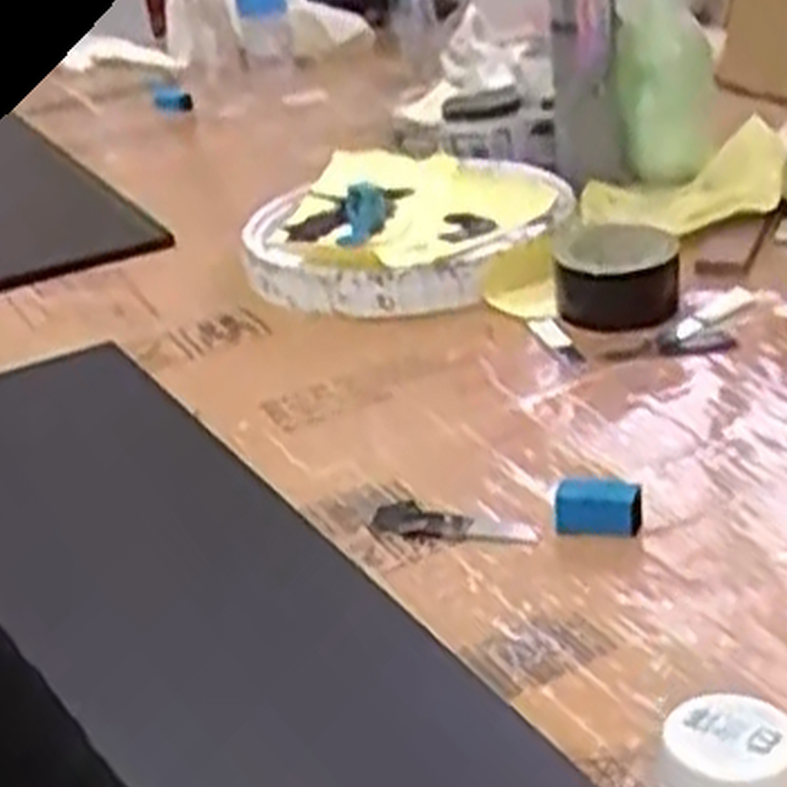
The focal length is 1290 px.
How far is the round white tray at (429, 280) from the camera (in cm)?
108.1
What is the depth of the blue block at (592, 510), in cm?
73.0
